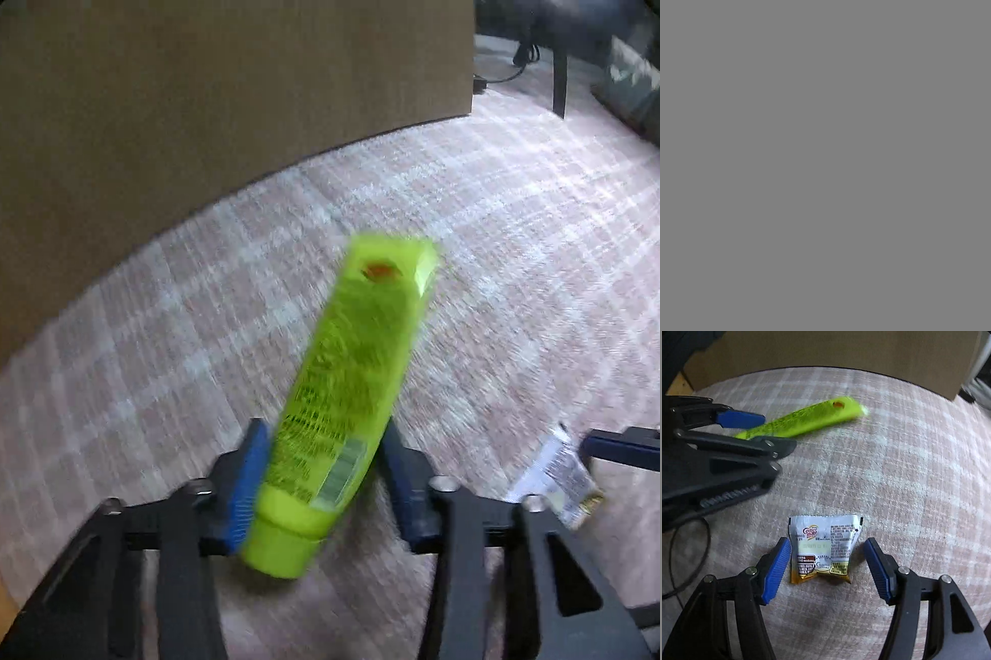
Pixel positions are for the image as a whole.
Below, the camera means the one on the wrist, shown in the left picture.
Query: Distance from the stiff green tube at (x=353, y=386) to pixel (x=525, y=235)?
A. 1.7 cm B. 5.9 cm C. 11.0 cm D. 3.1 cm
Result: C.
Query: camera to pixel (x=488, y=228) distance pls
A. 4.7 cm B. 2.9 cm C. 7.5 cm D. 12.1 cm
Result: D.
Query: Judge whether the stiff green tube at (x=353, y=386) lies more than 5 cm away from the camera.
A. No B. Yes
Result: B.
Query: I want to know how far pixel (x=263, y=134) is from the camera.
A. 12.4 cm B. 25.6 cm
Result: A.
